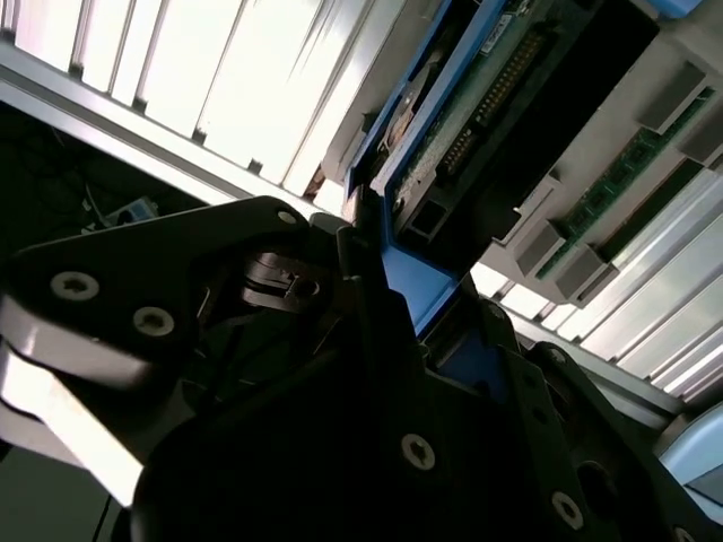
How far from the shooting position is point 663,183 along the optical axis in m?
0.277

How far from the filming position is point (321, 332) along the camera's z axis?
10.3 cm

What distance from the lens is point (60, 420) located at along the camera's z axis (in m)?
0.068

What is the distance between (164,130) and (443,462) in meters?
0.284

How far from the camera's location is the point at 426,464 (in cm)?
6.4

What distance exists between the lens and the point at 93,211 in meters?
1.205

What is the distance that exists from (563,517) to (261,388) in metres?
0.050

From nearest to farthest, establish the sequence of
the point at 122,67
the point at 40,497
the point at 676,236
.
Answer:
the point at 122,67, the point at 676,236, the point at 40,497

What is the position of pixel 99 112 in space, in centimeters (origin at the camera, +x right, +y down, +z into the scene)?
(-16.5, -9.9, 28.0)

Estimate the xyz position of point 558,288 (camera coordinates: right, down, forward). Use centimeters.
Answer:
(14.2, 1.4, 31.9)

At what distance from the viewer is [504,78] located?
11.5 centimetres

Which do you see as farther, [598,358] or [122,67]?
[598,358]

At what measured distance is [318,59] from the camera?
26.0cm

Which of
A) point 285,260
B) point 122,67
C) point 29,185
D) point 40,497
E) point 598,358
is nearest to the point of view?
point 285,260

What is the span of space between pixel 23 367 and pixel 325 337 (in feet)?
0.178

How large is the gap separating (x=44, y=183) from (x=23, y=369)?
1.372 meters

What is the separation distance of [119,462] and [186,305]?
25mm

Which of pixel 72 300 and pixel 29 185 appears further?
pixel 29 185

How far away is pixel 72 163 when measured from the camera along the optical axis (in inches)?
44.97

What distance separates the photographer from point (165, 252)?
3.25 inches

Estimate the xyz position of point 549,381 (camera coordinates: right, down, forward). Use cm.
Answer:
(4.9, 2.9, 11.5)

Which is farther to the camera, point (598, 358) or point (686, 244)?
point (598, 358)

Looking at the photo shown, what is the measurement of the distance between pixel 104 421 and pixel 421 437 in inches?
1.82
